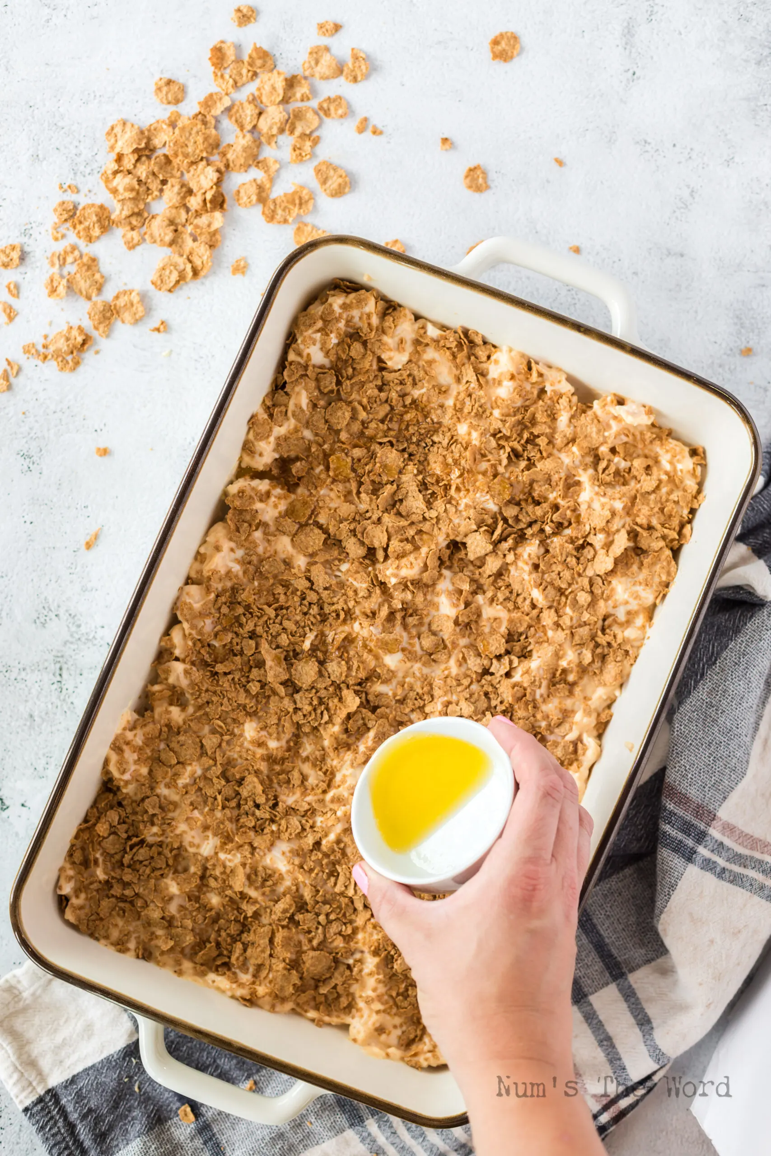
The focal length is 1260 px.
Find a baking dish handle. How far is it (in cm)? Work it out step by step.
Pixel: (556, 272)
Opposite edges: (475, 246), (635, 309)
Apparent size = √((635 − 475)² + (309 − 246)²) = 172 px
True size ≈ 7.8 cm
Depth = focal length × true size ÷ apparent size = 1260 × 7.8 ÷ 172 = 57.1 cm
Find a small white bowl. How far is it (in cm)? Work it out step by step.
Pixel: (455, 834)
Opposite edges: (390, 878), (498, 743)
Apparent size = √((498 − 390)² + (878 − 743)²) = 173 px
True size ≈ 7.1 cm
Depth = focal length × true size ÷ apparent size = 1260 × 7.1 ÷ 173 = 51.7 cm
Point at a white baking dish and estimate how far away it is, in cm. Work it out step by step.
Pixel: (171, 570)
Opposite edges: (150, 1069), (587, 272)
Apparent size = √((587 − 150)² + (1069 − 272)²) = 909 px
True size ≈ 41.6 cm
Depth = focal length × true size ÷ apparent size = 1260 × 41.6 ÷ 909 = 57.7 cm
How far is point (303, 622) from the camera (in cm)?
59.5
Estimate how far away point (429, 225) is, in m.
0.65
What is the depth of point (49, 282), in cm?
65.8
